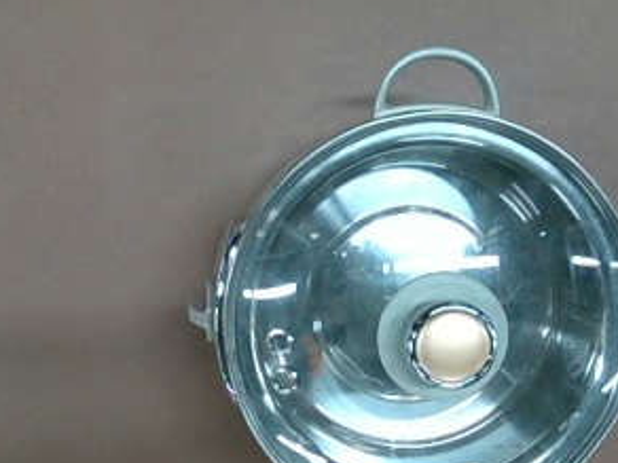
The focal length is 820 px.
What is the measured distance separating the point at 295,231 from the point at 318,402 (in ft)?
0.36

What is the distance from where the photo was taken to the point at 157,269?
0.59m

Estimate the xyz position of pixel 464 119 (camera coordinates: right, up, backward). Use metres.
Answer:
(0.087, 0.062, -0.466)

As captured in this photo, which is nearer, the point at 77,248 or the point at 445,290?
the point at 445,290

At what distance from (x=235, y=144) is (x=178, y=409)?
0.19 metres

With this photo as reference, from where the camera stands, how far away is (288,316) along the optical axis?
1.690 ft

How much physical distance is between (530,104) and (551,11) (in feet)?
0.21

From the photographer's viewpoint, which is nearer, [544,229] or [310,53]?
[544,229]

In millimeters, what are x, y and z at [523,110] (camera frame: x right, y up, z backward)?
(152, 84, -588)

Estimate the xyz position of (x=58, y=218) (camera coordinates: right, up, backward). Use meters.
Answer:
(-0.175, 0.008, -0.584)

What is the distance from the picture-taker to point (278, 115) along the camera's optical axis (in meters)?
0.58

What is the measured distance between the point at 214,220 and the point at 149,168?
5.8 centimetres

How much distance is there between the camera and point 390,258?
551 mm

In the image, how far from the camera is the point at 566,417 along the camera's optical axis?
49.4cm

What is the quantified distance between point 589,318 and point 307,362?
0.18 m

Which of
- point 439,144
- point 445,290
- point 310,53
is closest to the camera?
point 445,290

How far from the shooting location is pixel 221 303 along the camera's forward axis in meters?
0.47

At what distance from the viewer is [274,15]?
22.93 inches

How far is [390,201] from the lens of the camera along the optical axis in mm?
553

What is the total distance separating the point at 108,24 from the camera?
22.85 inches

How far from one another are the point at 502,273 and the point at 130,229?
0.858 feet

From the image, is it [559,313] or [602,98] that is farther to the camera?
[602,98]

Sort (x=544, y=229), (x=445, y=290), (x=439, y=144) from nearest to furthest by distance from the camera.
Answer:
(x=445, y=290), (x=439, y=144), (x=544, y=229)
